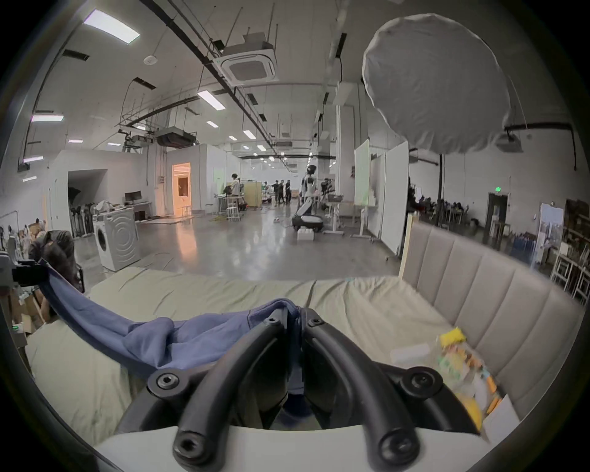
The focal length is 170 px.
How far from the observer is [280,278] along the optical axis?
1972 mm

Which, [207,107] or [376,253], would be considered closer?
[376,253]

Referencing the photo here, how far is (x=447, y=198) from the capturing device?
19.772 feet

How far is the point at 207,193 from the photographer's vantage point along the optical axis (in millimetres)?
6223

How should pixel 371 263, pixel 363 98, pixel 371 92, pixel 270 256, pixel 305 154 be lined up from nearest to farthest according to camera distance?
pixel 371 92 → pixel 371 263 → pixel 270 256 → pixel 363 98 → pixel 305 154

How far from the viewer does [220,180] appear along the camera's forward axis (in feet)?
22.247

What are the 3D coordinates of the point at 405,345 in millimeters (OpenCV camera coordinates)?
(377, 372, 442)

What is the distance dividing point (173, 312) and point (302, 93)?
746.7 centimetres

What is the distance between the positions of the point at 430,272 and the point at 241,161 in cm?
755.4

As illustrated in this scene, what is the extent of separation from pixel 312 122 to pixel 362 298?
787.0 cm

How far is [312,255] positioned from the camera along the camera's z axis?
265.2cm

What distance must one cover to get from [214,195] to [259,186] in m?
1.926

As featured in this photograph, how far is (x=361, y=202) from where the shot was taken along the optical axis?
3.679m

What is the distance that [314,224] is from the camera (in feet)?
12.358

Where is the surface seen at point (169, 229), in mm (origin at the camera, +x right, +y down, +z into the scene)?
(-3569, -186, 4118)

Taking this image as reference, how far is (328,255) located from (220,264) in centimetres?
161.8

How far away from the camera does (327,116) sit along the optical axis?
5.830 meters

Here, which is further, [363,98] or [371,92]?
[363,98]

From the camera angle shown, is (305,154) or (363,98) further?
(305,154)

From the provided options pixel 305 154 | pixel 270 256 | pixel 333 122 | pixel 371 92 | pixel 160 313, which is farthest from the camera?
pixel 305 154

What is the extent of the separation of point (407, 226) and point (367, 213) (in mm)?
3451

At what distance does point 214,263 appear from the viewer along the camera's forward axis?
7.596 ft

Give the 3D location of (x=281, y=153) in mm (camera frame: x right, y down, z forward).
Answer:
(-569, -3469, 6815)
